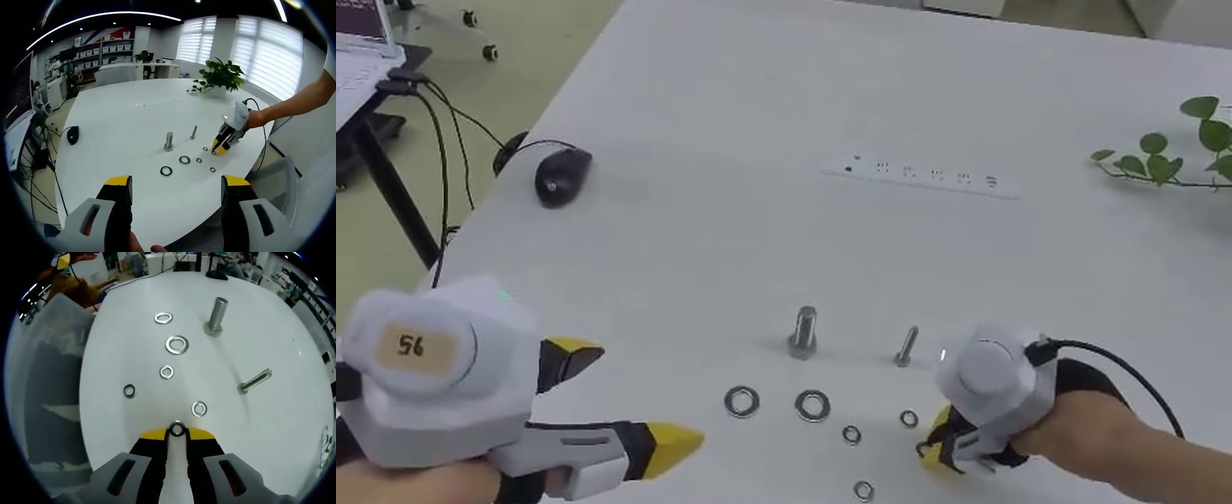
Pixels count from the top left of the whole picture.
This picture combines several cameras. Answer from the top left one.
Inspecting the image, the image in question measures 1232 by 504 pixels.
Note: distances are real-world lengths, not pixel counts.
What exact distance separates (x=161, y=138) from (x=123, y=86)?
0.75 meters

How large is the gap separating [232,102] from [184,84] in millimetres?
533

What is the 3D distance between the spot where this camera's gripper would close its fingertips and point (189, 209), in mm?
182

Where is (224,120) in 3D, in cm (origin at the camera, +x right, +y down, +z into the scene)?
(14.2, -2.3, 29.2)

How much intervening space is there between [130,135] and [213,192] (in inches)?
13.75

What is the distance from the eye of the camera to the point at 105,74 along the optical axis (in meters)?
0.83

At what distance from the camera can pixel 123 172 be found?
0.28 metres

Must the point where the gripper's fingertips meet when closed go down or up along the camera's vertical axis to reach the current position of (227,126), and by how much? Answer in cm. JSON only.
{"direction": "up", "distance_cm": 6.7}

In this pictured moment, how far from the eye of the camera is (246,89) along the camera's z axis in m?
2.01

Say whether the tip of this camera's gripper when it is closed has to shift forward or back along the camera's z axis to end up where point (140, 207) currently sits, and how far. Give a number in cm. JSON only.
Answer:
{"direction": "forward", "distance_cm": 9.6}

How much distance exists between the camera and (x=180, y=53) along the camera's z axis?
134.05 inches

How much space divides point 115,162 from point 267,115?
1.622 ft

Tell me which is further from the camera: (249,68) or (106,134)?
(249,68)

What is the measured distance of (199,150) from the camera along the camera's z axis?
39.3 centimetres

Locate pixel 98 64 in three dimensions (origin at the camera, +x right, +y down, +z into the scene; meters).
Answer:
(-2.822, -2.421, 2.956)

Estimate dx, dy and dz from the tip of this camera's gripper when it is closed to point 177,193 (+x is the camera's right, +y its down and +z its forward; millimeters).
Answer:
(6, 111, 141)

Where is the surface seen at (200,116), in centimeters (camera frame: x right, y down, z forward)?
(14.7, -6.8, 59.8)

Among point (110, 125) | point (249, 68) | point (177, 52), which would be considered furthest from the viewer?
point (177, 52)

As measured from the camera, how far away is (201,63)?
2.86 m

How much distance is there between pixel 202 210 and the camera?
0.726ft

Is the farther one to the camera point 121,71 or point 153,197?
point 121,71

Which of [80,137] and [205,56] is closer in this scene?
[80,137]

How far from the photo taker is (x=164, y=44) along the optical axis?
155.55 inches

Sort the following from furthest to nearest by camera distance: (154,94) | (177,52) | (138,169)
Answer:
(177,52) → (154,94) → (138,169)

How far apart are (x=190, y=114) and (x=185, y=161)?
0.31 meters

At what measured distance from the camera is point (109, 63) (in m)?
3.22

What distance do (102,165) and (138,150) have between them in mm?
136
